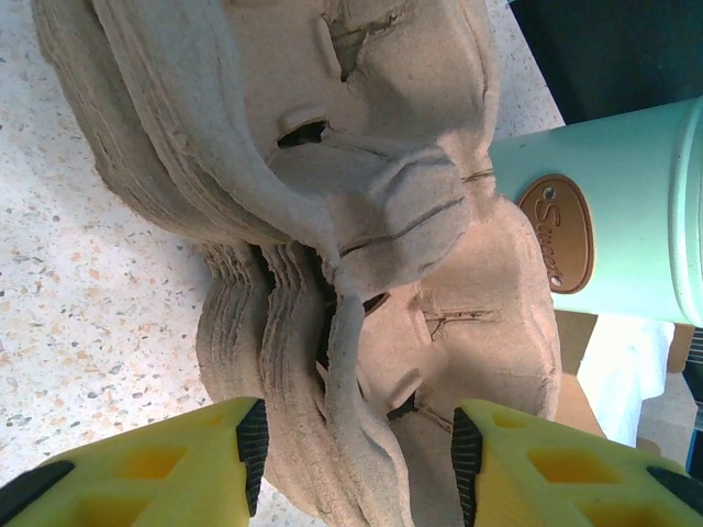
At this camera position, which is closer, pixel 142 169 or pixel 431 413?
pixel 142 169

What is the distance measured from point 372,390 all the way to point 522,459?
0.328 feet

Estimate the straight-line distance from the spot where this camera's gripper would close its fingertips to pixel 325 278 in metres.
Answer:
0.035

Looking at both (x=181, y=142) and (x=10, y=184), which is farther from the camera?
(x=10, y=184)

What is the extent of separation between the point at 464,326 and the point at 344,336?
8.8 cm

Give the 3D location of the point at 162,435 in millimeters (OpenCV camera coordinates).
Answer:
(-32, 29, 72)

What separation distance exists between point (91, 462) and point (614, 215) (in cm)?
19.7

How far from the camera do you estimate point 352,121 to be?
0.145 metres

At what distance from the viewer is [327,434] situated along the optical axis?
0.106 m

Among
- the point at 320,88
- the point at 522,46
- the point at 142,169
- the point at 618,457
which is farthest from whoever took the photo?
the point at 522,46

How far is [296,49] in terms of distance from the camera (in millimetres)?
137

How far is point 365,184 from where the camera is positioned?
10.8 centimetres

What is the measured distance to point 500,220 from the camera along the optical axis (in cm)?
14.5

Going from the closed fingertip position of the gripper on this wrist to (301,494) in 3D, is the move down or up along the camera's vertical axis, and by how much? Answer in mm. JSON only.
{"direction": "down", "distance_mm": 33}

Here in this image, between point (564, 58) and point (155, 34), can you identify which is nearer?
point (155, 34)

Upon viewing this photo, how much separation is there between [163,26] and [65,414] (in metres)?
0.145

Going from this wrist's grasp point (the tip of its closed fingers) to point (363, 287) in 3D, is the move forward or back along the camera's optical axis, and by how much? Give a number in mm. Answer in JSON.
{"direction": "forward", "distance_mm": 19}

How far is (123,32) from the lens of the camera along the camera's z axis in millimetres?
77

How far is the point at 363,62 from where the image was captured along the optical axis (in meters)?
0.142

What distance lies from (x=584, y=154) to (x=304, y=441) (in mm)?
178

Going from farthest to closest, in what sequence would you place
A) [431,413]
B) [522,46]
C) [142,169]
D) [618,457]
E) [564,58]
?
[564,58]
[522,46]
[431,413]
[142,169]
[618,457]

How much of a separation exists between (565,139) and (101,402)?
0.781 ft

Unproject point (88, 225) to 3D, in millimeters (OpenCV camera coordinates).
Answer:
(-98, -14, 159)

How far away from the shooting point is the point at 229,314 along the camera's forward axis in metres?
0.124

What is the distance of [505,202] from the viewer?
14.5 centimetres

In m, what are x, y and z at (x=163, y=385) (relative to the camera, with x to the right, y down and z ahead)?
(-0.079, 0.051, 0.177)

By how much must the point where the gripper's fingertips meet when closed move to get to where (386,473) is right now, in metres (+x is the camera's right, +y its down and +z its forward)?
(0.008, 0.022, 0.020)
